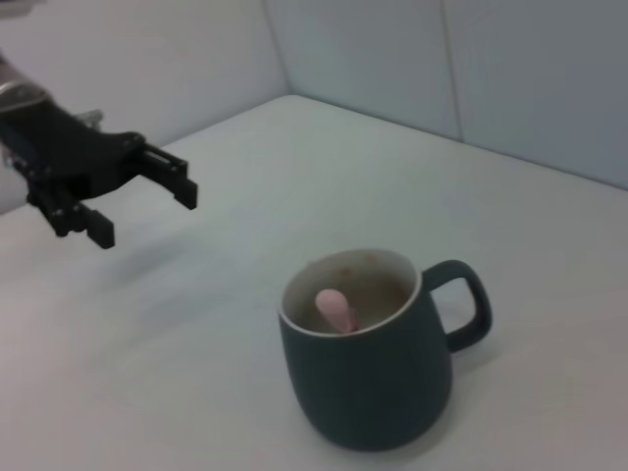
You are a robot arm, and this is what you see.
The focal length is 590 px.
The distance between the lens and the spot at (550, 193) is 52.1 cm.
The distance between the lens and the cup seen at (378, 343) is 31.6 cm.
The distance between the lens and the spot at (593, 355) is 36.7 cm.
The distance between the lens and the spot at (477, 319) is 38.1 cm.
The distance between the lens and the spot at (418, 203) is 57.1 cm.
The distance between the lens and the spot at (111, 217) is 74.5 cm.
